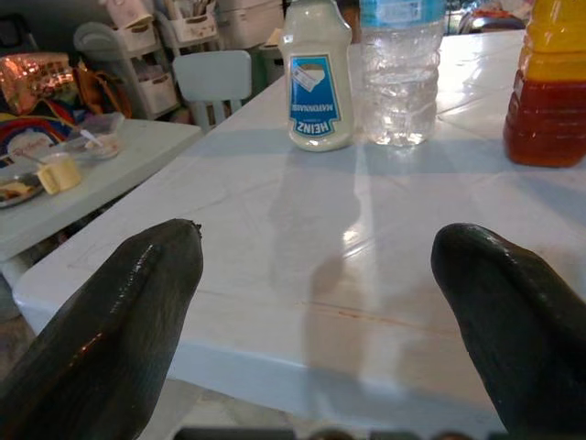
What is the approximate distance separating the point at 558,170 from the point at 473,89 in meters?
0.21

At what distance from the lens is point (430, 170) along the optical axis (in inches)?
11.10

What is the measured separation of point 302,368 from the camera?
15.6 cm

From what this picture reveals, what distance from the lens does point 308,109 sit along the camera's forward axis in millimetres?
317

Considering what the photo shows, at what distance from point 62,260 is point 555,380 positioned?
270 mm

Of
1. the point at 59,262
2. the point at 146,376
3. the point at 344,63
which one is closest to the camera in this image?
the point at 146,376

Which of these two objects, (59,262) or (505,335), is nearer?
(505,335)

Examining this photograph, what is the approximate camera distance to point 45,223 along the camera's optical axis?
0.85 meters

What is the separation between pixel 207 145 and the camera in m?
0.39

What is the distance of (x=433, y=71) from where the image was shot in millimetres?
298

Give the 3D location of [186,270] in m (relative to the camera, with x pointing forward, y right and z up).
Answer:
(0.091, -0.026, -0.012)

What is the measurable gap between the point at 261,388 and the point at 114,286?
124mm

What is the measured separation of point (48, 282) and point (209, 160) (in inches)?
6.81

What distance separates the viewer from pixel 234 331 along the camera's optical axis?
174mm

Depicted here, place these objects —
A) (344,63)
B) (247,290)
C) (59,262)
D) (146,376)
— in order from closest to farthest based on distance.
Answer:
(146,376)
(247,290)
(59,262)
(344,63)

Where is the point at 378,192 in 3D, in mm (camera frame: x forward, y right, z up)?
(264, 59, 19)

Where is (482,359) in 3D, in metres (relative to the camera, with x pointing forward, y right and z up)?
(0.081, 0.041, -0.031)

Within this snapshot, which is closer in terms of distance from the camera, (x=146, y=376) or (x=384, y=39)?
(x=146, y=376)

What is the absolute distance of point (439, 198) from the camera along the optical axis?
0.25m

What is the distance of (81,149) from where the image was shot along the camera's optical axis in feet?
3.79

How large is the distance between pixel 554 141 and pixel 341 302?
0.650 feet

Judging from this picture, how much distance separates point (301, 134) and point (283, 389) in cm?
22.4

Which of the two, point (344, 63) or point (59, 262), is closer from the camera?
point (59, 262)
